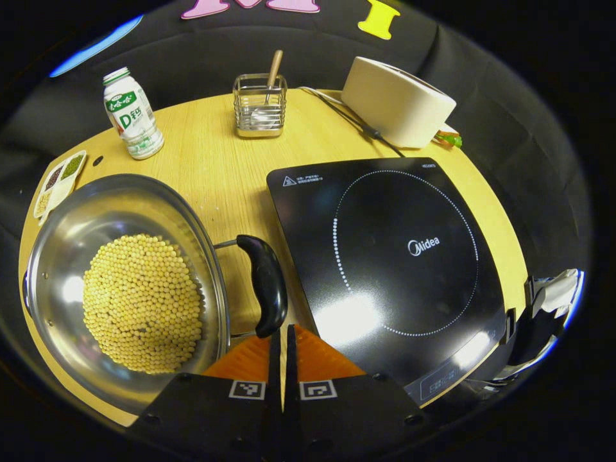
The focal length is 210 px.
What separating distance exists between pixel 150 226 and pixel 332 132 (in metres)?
0.333

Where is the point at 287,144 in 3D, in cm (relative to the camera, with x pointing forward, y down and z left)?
(29.5, -15.4, 2.8)

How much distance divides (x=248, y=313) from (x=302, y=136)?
30.7 cm

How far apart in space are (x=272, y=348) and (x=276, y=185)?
0.507 ft

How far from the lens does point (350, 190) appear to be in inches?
7.74

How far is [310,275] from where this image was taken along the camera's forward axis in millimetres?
154

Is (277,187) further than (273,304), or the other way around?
(277,187)

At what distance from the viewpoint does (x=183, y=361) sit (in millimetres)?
131

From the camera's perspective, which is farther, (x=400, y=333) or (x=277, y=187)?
(x=277, y=187)

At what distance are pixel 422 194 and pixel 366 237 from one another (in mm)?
107

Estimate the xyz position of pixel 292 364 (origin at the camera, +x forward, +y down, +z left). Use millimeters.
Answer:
(84, 76, 5)

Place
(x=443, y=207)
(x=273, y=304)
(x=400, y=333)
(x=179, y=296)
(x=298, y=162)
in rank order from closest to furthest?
(x=273, y=304), (x=400, y=333), (x=179, y=296), (x=443, y=207), (x=298, y=162)

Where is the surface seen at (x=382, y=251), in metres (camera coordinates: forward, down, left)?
(0.172, 0.020, -0.066)

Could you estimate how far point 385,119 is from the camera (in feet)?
0.983

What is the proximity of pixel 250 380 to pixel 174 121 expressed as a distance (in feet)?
1.568

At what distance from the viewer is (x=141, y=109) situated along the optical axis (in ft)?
0.555

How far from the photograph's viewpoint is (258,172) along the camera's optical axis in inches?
10.21

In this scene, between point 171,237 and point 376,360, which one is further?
point 171,237

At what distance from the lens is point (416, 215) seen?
196 millimetres

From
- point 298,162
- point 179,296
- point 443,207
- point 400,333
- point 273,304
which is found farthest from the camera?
point 298,162

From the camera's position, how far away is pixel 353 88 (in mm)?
336

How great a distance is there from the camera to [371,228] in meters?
0.181

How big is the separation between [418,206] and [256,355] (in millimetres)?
215
